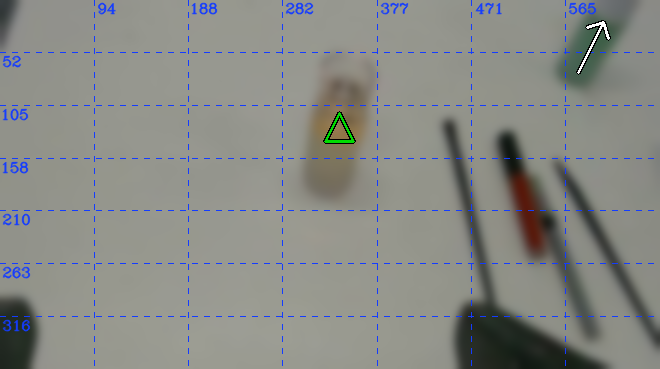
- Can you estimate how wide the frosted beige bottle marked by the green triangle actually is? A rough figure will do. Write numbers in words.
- three centimetres
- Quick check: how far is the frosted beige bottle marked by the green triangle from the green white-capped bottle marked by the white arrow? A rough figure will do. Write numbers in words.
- twenty-three centimetres
